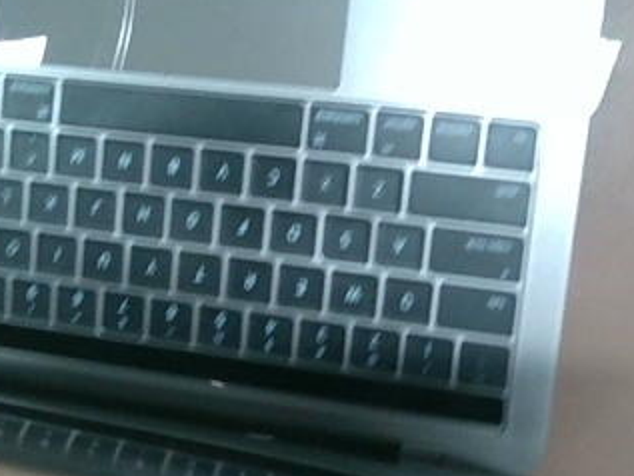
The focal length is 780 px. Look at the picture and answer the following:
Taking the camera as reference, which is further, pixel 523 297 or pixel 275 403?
pixel 275 403

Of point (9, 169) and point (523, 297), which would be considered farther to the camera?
point (9, 169)

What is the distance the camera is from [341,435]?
0.27 metres

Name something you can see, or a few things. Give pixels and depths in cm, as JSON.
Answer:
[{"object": "laptop", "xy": [181, 245], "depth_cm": 28.3}]

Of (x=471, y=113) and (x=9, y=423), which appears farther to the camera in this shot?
(x=9, y=423)

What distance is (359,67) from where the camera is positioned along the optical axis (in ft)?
0.87

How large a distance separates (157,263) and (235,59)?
7.8cm

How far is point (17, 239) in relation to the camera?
300mm

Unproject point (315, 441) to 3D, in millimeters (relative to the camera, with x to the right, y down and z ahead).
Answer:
(0, 71, 272)

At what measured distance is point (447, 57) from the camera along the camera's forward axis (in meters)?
0.26

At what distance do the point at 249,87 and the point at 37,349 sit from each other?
0.13 m

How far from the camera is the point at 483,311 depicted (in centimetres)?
25.6

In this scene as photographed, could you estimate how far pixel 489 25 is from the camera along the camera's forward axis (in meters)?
0.25

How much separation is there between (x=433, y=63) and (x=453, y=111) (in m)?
0.02

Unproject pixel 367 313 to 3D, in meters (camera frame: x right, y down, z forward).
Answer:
(0.018, 0.026, 0.266)

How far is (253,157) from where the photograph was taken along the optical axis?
0.901ft

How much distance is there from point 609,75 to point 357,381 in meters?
0.13

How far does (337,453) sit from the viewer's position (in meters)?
0.27
